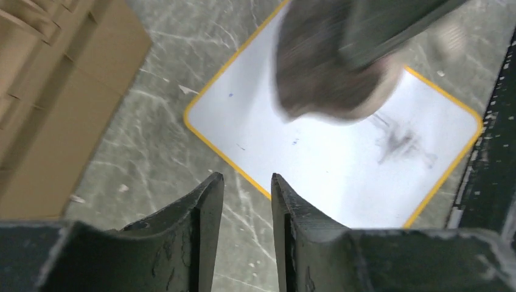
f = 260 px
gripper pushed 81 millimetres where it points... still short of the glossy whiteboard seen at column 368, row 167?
yes
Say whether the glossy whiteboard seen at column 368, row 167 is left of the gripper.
no
